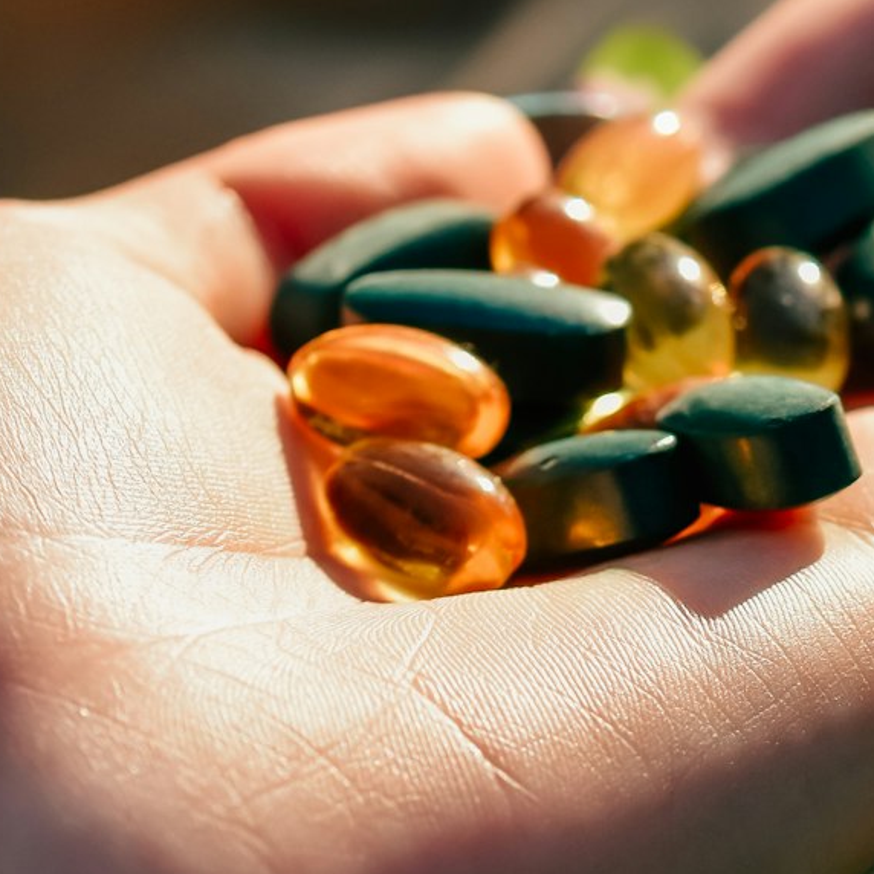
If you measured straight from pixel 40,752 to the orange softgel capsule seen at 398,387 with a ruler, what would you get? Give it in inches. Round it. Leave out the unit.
2

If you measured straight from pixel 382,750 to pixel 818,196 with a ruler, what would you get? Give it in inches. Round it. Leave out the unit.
3

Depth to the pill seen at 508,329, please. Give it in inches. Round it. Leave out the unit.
10

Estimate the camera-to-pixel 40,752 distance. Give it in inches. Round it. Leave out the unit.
8

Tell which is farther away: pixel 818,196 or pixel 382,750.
pixel 818,196

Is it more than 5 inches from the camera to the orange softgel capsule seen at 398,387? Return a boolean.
True

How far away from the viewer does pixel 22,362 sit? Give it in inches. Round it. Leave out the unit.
10

